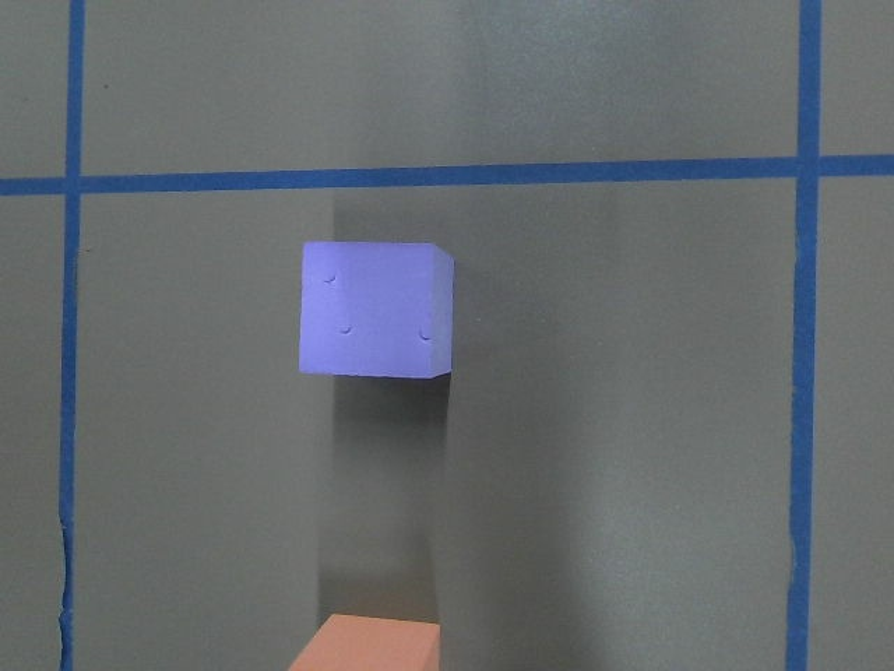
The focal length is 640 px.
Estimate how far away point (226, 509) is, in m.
0.363
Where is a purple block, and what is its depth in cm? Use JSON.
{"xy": [377, 299], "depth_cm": 28.7}
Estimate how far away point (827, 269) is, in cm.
31.2
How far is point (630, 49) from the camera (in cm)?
32.7
